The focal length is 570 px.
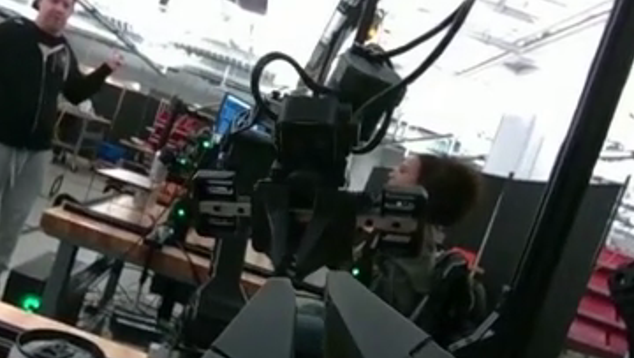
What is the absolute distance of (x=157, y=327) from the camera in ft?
9.22

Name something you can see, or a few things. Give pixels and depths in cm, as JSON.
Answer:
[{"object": "person", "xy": [20, 113], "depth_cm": 262.8}]

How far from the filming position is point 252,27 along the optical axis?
5.46 m

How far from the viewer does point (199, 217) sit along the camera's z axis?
1.526 feet

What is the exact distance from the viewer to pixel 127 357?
0.82 metres

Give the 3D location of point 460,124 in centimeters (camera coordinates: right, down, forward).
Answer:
(127.6, -48.8, 541.9)

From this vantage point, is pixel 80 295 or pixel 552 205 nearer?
pixel 552 205

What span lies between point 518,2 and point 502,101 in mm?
1011

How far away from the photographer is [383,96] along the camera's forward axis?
0.48 m

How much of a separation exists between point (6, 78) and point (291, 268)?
2.71 metres

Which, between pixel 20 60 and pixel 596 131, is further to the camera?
pixel 20 60

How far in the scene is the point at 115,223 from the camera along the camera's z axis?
6.273ft

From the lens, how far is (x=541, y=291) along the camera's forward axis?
74.2 centimetres

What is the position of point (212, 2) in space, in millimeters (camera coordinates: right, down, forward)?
(-1003, -1661, 5385)

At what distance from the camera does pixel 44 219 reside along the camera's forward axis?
1731 mm

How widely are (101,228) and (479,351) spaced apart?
4.548 ft

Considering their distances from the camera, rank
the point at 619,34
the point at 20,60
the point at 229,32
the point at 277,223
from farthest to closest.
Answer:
the point at 229,32, the point at 20,60, the point at 619,34, the point at 277,223

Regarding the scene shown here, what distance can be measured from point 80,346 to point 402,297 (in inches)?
80.82
